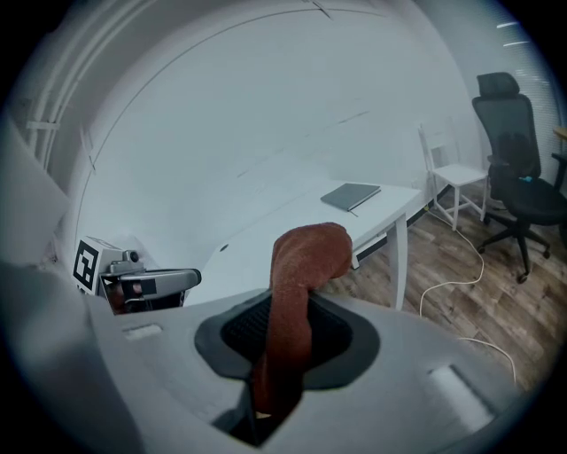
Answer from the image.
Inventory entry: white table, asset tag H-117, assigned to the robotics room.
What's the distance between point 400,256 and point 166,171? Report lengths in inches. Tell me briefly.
About 54.1 inches apart.
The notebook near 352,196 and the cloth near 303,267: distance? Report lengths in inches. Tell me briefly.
Just about 18.1 inches.
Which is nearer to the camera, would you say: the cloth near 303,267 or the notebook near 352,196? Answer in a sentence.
It looks like the cloth is nearer.
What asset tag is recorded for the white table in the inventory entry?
The recorded asset tag is H-117.
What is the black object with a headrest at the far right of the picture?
It is an office chair.
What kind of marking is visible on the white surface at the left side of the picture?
It bears a black-and-white square marker pattern.
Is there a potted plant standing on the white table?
No, there is no potted plant on the white table.
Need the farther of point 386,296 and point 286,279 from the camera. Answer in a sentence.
It's point 386,296.
